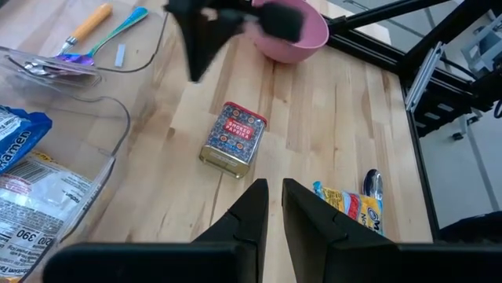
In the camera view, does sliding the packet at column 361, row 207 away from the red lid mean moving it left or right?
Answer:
right
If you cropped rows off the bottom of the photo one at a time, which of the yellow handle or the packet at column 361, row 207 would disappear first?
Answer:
the packet
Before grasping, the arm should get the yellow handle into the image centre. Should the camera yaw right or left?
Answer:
left
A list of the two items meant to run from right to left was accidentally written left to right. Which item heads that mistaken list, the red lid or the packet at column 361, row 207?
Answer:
the red lid
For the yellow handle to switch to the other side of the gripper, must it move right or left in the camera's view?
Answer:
right
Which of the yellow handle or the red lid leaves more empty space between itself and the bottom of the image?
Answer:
the yellow handle
